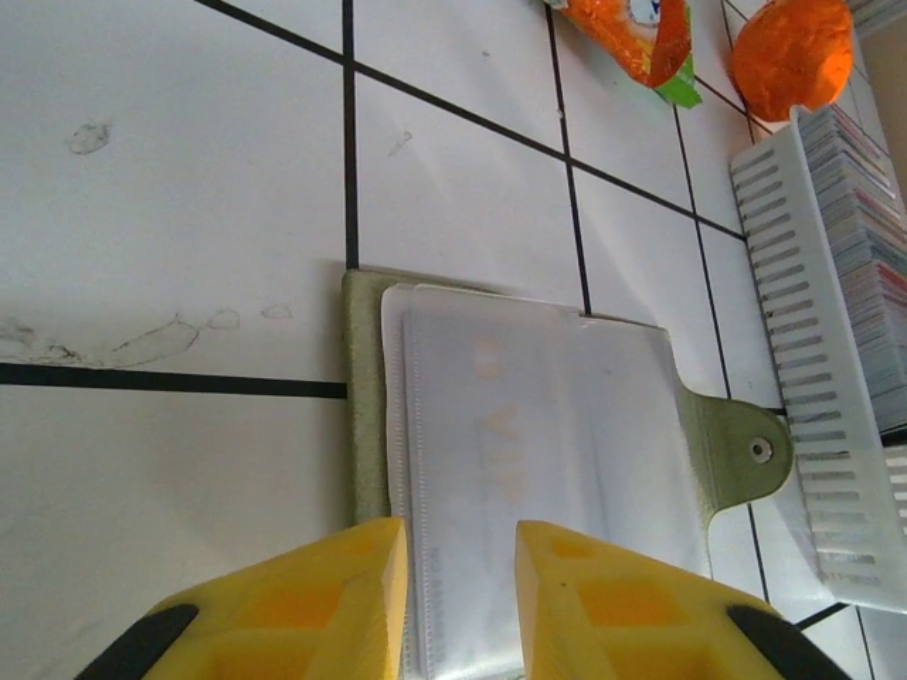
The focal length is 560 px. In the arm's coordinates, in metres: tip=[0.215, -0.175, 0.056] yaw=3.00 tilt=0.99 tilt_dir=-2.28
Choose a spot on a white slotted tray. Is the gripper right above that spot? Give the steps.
White slotted tray: at (852, 480)
Going straight down, the gripper lands at: (326, 542)
Gap right in the picture ≈ 0.256 m
Gap up in the picture ≈ 0.024 m
Picture right, in the arm's axes = (cos(yaw), sin(yaw)) = (cos(3.00), sin(3.00)) = (-0.990, 0.141)
Picture up, in the arm's axes = (-sin(yaw), cos(yaw)) = (-0.141, -0.990)
Move = gap right · picture right + gap up · picture up = 0.256 · (-0.990, 0.141) + 0.024 · (-0.141, -0.990) = (-0.257, 0.012) m
Target = tip + move = (0.215, -0.175) + (-0.257, 0.012) = (-0.042, -0.163) m
Distance to move = √((-0.257)² + 0.012²) = 0.257 m
Lined up (within 0.02 m)? 0.257 ≥ 0.02, so no
